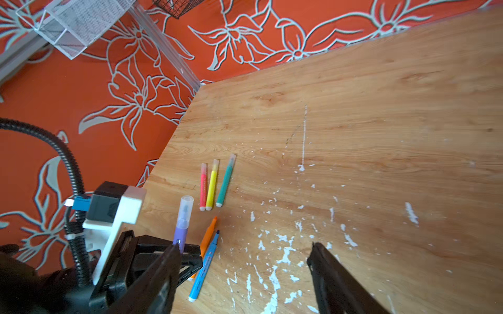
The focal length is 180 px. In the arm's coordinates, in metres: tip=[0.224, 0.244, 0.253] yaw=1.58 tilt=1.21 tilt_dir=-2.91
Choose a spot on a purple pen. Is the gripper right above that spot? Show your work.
Purple pen: pixel (187, 200)
Spot straight below the gripper: (329, 284)
Offset right in the picture ≈ -0.112 m
Offset up in the picture ≈ 0.076 m
Picture right, in the arm's axes = (cos(yaw), sin(yaw)) = (cos(1.58), sin(1.58)) = (-0.009, 1.000)
Picture up, in the arm's axes = (-sin(yaw), cos(yaw)) = (-1.000, -0.009)
Move = offset right × picture right + offset up × picture up = -0.112 × (-0.009, 1.000) + 0.076 × (-1.000, -0.009) = (-0.075, -0.113) m
Target = tip + move = (0.224, 0.244) + (-0.075, -0.113) = (0.149, 0.131) m
Length of the move = √((-0.075)² + (-0.113)²) = 0.136 m
Lined up (within 0.02 m)? 0.136 ≥ 0.02, so no
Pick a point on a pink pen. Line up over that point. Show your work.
Pink pen: pixel (203, 165)
Spot straight below the gripper: (329, 284)
Offset right in the picture ≈ -0.267 m
Offset up in the picture ≈ 0.281 m
Picture right, in the arm's axes = (cos(yaw), sin(yaw)) = (cos(1.58), sin(1.58)) = (-0.009, 1.000)
Picture up, in the arm's axes = (-sin(yaw), cos(yaw)) = (-1.000, -0.009)
Move = offset right × picture right + offset up × picture up = -0.267 × (-0.009, 1.000) + 0.281 × (-1.000, -0.009) = (-0.279, -0.270) m
Target = tip + move = (0.224, 0.244) + (-0.279, -0.270) = (-0.055, -0.026) m
Length of the move = √((-0.279)² + (-0.270)²) = 0.388 m
Lined up already (within 0.02 m)? 0.388 ≥ 0.02, so no
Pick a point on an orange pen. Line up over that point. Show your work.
Orange pen: pixel (207, 239)
Spot straight below the gripper: (329, 284)
Offset right in the picture ≈ -0.225 m
Offset up in the picture ≈ 0.085 m
Picture right, in the arm's axes = (cos(yaw), sin(yaw)) = (cos(1.58), sin(1.58)) = (-0.009, 1.000)
Picture up, in the arm's axes = (-sin(yaw), cos(yaw)) = (-1.000, -0.009)
Move = offset right × picture right + offset up × picture up = -0.225 × (-0.009, 1.000) + 0.085 × (-1.000, -0.009) = (-0.083, -0.226) m
Target = tip + move = (0.224, 0.244) + (-0.083, -0.226) = (0.141, 0.018) m
Length of the move = √((-0.083)² + (-0.226)²) = 0.241 m
Lined up already (within 0.02 m)? 0.241 ≥ 0.02, so no
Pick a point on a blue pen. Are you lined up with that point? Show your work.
Blue pen: pixel (192, 298)
Spot straight below the gripper: (329, 284)
Offset right in the picture ≈ -0.247 m
Offset up in the picture ≈ -0.010 m
Picture right, in the arm's axes = (cos(yaw), sin(yaw)) = (cos(1.58), sin(1.58)) = (-0.009, 1.000)
Picture up, in the arm's axes = (-sin(yaw), cos(yaw)) = (-1.000, -0.009)
Move = offset right × picture right + offset up × picture up = -0.247 × (-0.009, 1.000) + (-0.010) × (-1.000, -0.009) = (0.012, -0.247) m
Target = tip + move = (0.224, 0.244) + (0.012, -0.247) = (0.236, -0.003) m
Length of the move = √(0.012² + (-0.247)²) = 0.247 m
Lined up (within 0.02 m)? 0.247 ≥ 0.02, so no
